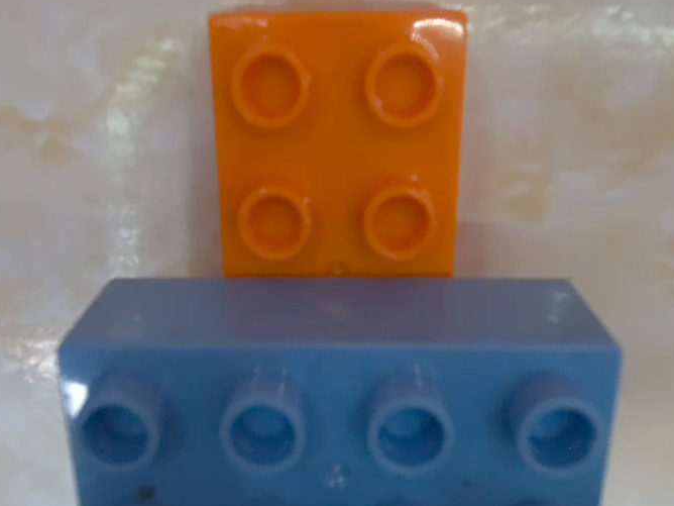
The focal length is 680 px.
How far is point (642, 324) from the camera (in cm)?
11.6
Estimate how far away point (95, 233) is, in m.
0.113
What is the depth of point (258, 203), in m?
0.088
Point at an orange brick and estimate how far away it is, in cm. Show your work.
Pixel: (339, 90)
Opposite edges: (217, 142), (459, 142)
Size in pixels = 459 - 217 = 242 px
Actual size ~ 3.0 cm
Depth = focal length * actual size / size in pixels = 680 * 3.0 / 242 = 8.4 cm
